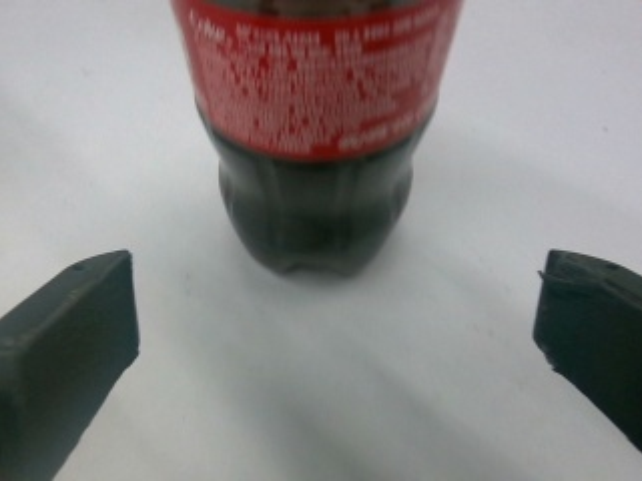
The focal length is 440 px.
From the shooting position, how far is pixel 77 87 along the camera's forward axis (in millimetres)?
210

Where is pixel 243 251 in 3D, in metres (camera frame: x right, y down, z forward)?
(-0.028, 0.004, 0.158)

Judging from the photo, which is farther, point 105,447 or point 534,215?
point 534,215

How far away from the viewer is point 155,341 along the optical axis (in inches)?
5.44

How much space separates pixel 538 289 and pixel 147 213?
144 millimetres

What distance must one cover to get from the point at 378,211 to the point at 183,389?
0.080 meters

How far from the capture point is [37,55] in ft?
0.739

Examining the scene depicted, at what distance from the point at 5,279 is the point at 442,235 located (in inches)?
6.27

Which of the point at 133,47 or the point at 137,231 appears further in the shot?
the point at 133,47

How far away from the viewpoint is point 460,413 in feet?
0.419

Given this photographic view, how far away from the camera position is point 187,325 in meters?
0.141

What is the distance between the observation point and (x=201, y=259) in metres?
0.156

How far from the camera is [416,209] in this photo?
169 millimetres

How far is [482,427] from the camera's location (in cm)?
12.6

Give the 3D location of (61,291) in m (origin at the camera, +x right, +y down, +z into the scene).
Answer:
(-0.042, 0.008, 0.068)

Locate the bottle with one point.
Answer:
(317, 129)

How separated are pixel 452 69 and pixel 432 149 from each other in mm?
58

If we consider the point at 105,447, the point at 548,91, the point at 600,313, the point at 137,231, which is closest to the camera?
the point at 600,313
